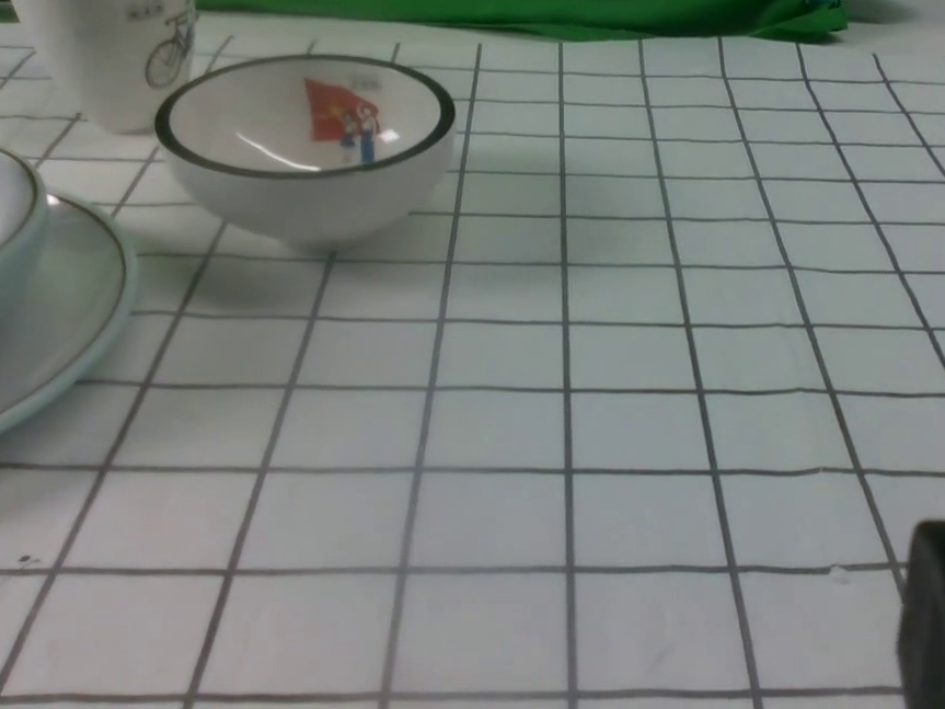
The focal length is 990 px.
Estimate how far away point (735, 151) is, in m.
0.54
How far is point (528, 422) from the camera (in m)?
0.35
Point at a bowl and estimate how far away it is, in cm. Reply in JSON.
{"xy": [304, 140], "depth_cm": 43.8}
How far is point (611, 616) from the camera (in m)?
0.29
